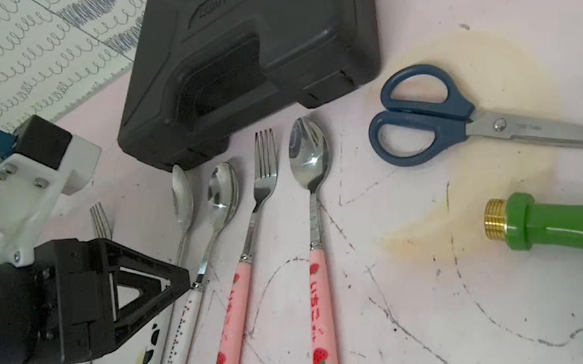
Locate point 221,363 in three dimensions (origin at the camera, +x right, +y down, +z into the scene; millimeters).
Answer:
(-43, 113, 318)

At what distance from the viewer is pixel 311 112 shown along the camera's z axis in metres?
0.36

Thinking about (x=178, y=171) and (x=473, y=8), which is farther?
(x=178, y=171)

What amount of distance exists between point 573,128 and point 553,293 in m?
0.08

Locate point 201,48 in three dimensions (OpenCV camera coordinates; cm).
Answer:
(-6.7, -10.0, 37.3)

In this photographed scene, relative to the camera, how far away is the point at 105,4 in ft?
1.91

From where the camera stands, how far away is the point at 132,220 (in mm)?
479

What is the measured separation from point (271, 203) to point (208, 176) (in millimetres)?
90

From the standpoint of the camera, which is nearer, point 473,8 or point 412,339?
point 412,339

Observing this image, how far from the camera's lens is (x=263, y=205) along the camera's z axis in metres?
0.36

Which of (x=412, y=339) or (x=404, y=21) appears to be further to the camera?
(x=404, y=21)

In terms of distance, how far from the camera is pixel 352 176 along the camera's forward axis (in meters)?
0.31

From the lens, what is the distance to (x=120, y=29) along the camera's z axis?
0.61m

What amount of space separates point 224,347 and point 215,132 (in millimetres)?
159

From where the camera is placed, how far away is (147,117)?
0.39 metres

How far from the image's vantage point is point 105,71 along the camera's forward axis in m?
0.68

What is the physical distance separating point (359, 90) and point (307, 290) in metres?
0.14

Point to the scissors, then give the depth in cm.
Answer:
(443, 120), 26.3 cm
